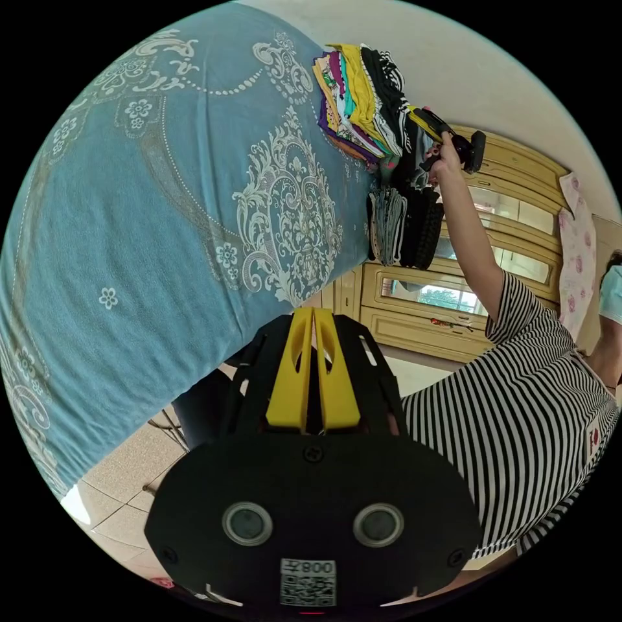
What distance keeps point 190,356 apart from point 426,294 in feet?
5.355

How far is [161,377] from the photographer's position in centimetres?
19.5

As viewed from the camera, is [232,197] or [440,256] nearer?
[232,197]

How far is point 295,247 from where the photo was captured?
1.371 ft

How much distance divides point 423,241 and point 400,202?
0.241m

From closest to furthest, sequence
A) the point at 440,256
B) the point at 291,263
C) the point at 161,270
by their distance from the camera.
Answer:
the point at 161,270 < the point at 291,263 < the point at 440,256

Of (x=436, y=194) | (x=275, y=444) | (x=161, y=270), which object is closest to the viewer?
(x=275, y=444)

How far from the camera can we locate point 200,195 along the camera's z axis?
7.75 inches

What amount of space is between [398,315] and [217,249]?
163.2cm

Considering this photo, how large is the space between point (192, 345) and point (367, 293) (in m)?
1.594

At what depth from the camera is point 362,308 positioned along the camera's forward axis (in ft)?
5.767

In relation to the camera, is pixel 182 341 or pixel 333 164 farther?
pixel 333 164

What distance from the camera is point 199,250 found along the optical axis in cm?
22.1

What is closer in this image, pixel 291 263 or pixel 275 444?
pixel 275 444

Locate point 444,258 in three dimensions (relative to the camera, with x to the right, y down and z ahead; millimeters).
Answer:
(1008, -439, 1144)

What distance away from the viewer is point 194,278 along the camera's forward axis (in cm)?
22.4

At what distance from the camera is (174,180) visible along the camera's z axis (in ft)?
0.510

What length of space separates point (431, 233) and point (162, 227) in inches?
41.43

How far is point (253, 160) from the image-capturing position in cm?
25.0

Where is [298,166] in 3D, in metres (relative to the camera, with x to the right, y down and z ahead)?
(-0.036, -0.363, 0.356)

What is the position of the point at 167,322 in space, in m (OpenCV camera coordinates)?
(-0.196, 0.008, 0.199)

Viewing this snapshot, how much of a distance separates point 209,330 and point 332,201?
53.7 cm

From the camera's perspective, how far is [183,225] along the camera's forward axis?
0.626 ft
